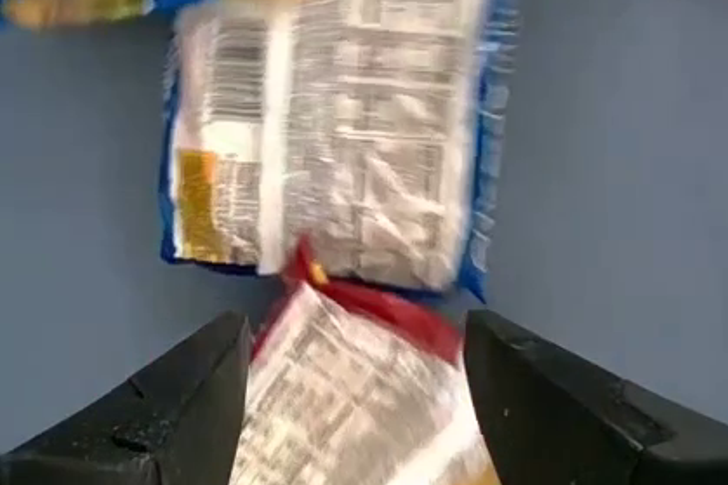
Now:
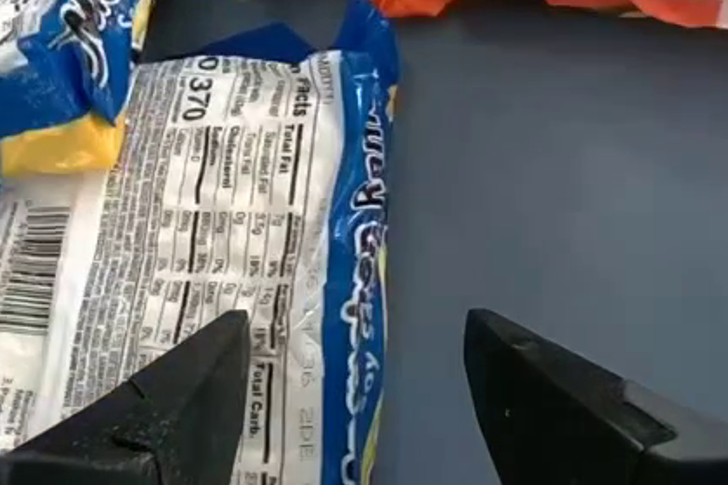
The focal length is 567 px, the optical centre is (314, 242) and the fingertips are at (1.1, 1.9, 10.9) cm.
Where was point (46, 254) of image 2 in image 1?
[249, 60]
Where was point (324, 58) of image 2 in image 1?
out of view
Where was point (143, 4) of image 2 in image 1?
out of view
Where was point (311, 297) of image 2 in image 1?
[465, 100]
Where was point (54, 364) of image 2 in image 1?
[272, 143]
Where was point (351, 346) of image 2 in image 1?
[498, 136]
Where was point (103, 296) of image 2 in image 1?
[303, 94]
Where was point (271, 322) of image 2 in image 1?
[437, 116]
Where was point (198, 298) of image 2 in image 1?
[378, 96]
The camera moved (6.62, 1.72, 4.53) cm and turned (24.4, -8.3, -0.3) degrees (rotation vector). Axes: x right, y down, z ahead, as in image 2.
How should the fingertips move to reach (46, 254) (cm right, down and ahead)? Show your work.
In image 1: (249, 60)
Lens distortion: small
Corrected for the turn = (249, 60) rotated by (-24.4, 8.3, 0.3) degrees = (334, 308)
Disparity in x = 334 - 46 = 288 px
Pixels from centre = 334 - 314 = 20 px
Depth = (focal length * move right - pixels from centre * move ahead) / disparity = (567 * 6.62 - 20 * 4.53) / 288 = (3753.54 - 90.6) / 288 = 3662.94 / 288 = 12.7 cm
Right of the camera = (x - centre x) * depth / focal length = (46 - 314) * 12.7 / 567 = -6.0 cm
Down from the camera = (y - centre y) * depth / focal length = (254 - 242) * 12.7 / 567 = 0.3 cm
Offset = (right, down, depth) - fingertips = (-6.0, 0.3, 12.7) - (1.1, 1.9, 10.9) = (-7.1, -1.6, 1.8) cm
Would closing now pinch that exact spot? no
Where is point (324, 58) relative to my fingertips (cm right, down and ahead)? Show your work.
In image 1: out of view, so can't triangulate
Estimated depth ≈ 12.4 cm
Right of the camera = (x - centre x) * depth / focal length = (324 - 314) * 12.4 / 567 = 0.2 cm
Down from the camera = (y - centre y) * depth / focal length = (58 - 242) * 12.4 / 567 = -4.0 cm
Offset = (right, down, depth) - fingertips = (0.2, -4.0, 12.4) - (1.1, 1.9, 10.9) = (-0.9, -5.9, 1.5) cm
Would closing now pinch that exact spot? no
